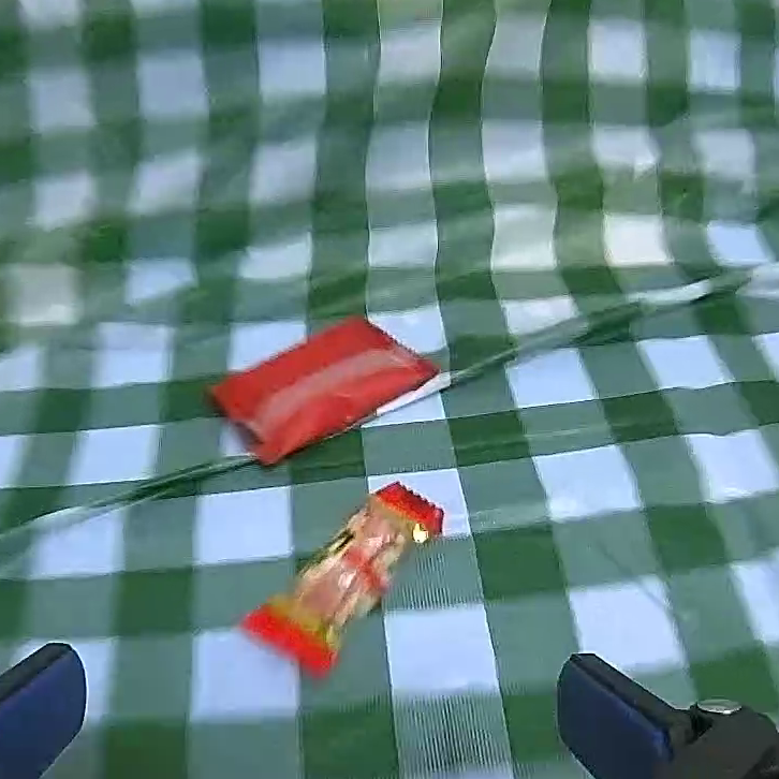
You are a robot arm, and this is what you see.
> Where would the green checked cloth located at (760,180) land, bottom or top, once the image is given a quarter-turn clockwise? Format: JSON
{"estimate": "bottom"}
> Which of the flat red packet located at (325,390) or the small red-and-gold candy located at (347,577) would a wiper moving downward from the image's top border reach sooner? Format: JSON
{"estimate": "the flat red packet"}
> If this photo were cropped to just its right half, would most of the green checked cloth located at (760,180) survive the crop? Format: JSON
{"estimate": "yes"}
